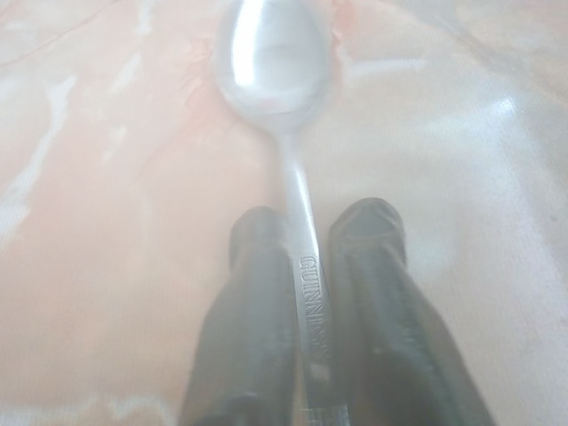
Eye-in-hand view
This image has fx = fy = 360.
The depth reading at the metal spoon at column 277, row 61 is 13.5 cm.
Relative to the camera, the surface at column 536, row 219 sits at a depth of 10.3 cm.
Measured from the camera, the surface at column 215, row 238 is 11.1 cm away.
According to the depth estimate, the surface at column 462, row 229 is 10.4 cm from the camera.
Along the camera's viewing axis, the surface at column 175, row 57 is 15.2 cm out.
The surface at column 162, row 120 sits 13.6 cm from the camera.
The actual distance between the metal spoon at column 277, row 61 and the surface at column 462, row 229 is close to 8.8 cm.
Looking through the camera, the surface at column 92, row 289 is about 10.8 cm away.
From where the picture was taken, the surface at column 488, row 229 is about 10.4 cm away.
